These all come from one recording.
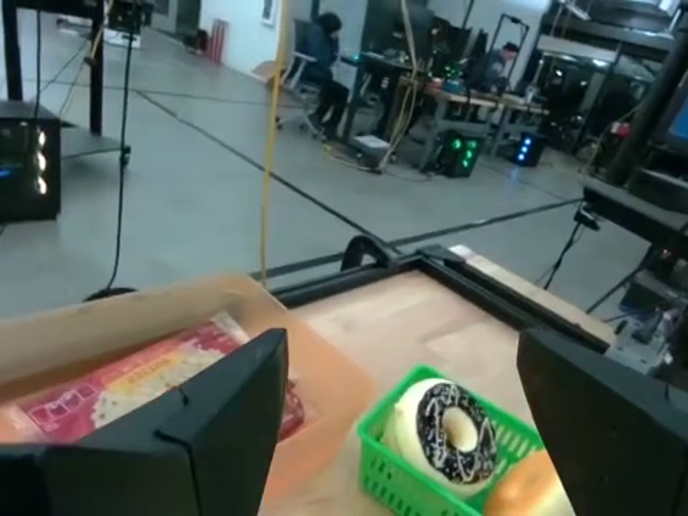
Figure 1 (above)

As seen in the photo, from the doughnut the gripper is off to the left.
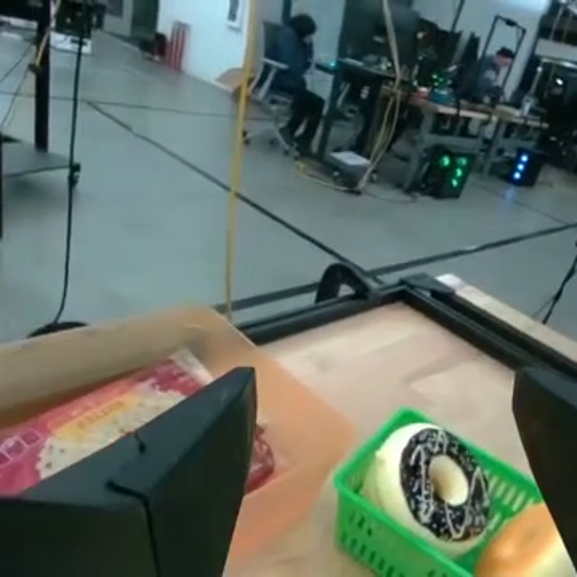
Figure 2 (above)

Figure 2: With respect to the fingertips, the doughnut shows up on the right side of the frame.
